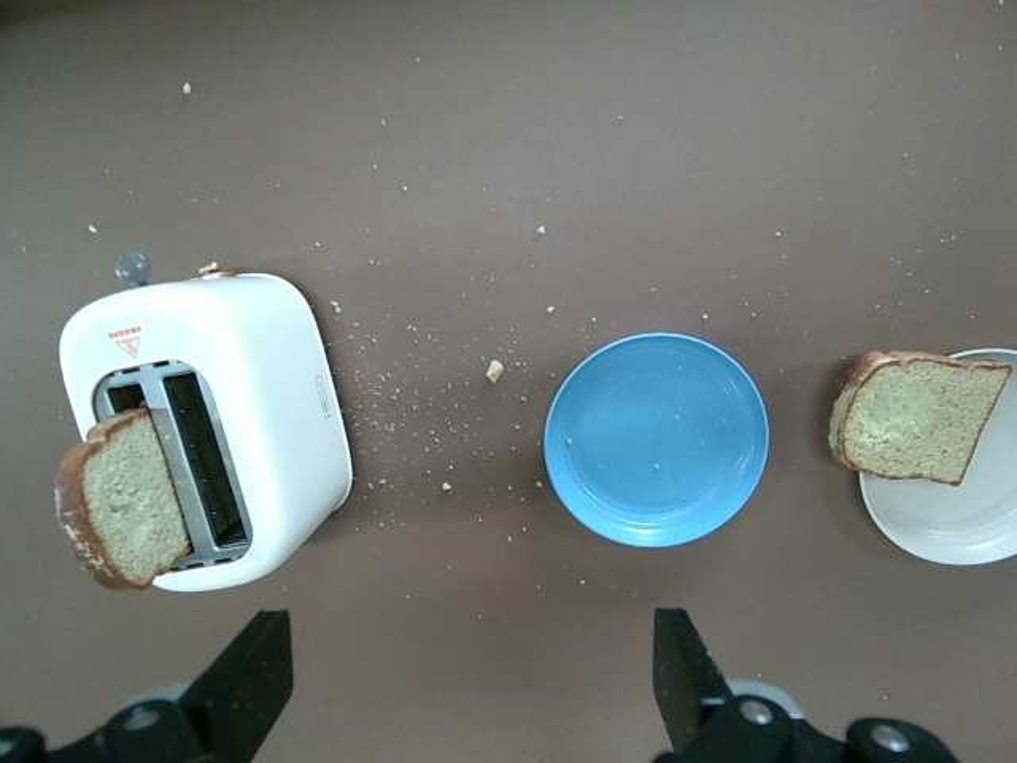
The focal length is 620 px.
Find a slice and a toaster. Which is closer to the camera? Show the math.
Slice: pixel (912, 412), depth ≈ 50.5 cm
Toaster: pixel (220, 350), depth ≈ 41.1 cm
Comparison: 41.1 < 50.5
Answer: toaster
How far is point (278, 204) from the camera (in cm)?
54.2
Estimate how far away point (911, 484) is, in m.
0.554
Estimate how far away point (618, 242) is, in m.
0.532
